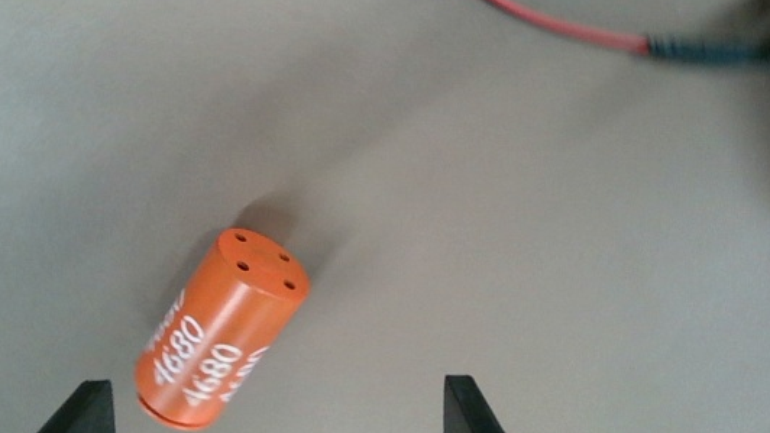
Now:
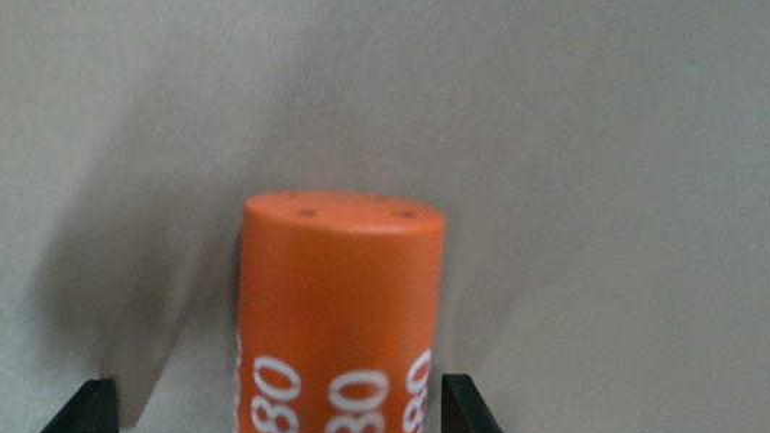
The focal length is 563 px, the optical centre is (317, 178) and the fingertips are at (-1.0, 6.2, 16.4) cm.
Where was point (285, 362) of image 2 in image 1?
[200, 326]
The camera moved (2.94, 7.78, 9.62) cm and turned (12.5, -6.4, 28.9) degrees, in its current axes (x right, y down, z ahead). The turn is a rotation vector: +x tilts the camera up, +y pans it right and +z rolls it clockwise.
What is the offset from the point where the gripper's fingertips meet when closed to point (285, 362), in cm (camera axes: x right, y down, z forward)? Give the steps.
Same point in image 1: (200, 326)
Lens distortion: small
Corrected for the turn = (200, 326) rotated by (-12.5, 6.4, -28.9) degrees = (379, 487)
Parallax in y = 487 - 362 = 125 px
Pixels from centre = 487 - 178 = 309 px
Depth = (focal length × move down - pixels from centre × move ahead) / parallax = (563 × 7.78 - 309 × 9.62) / 125 = (4380.14 - 2972.58) / 125 = 1407.56 / 125 = 11.3 cm
Right of the camera = (x - centre x) × depth / focal length = (285 - 317) × 11.3 / 563 = -0.6 cm
Down from the camera = (y - centre y) × depth / focal length = (362 - 178) × 11.3 / 563 = 3.7 cm
From the fingertips = (right, down, depth) - fingertips = (-0.6, 3.7, 11.3) - (-1.0, 6.2, 16.4) = (0.4, -2.5, -5.1) cm
If I closed now, would that point be between the fingertips? no
